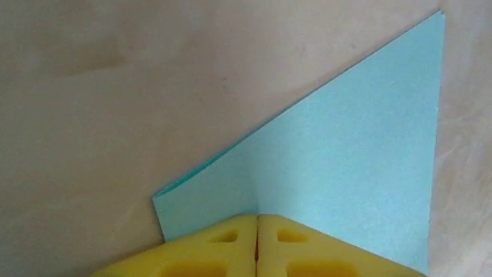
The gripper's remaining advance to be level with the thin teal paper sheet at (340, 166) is 0.021 metres.
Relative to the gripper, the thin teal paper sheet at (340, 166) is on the right.
